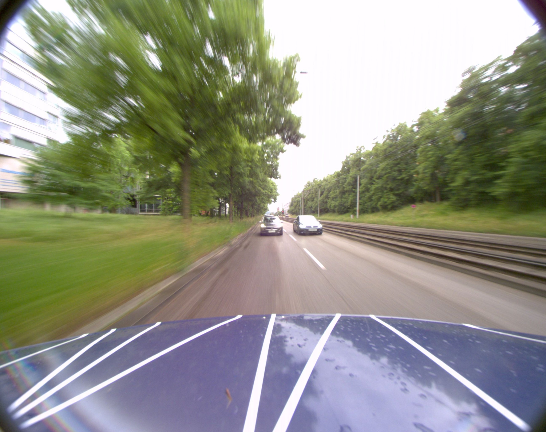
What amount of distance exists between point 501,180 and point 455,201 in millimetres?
6939

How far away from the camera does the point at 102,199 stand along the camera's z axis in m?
13.9

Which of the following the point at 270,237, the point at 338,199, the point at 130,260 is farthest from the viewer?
the point at 338,199

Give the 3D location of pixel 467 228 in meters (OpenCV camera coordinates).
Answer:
(18.76, 1.01, 18.61)

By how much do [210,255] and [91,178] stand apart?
5705mm

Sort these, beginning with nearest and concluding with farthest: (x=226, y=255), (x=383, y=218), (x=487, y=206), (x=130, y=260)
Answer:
1. (x=130, y=260)
2. (x=226, y=255)
3. (x=487, y=206)
4. (x=383, y=218)

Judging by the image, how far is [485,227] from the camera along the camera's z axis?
1738cm

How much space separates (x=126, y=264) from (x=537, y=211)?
2765 centimetres

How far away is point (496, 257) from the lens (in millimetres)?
7156

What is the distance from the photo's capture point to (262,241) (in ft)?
39.2

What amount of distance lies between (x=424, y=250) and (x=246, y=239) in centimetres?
989

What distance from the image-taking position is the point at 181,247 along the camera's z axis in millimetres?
5330

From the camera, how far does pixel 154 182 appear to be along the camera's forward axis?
20.3 metres

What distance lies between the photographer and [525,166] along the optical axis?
15874 mm

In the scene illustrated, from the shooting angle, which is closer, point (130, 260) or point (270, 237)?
point (130, 260)

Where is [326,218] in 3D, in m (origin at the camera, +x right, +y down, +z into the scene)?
(16.43, -0.06, 60.39)

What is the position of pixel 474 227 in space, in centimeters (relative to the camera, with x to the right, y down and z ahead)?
(1904, 85, 1817)

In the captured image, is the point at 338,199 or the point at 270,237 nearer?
the point at 270,237

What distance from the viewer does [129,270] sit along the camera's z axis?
10.4 ft

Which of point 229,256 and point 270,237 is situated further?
point 270,237

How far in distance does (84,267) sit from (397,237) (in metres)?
15.6

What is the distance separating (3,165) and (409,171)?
55651 mm

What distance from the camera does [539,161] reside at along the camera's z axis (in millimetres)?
14914
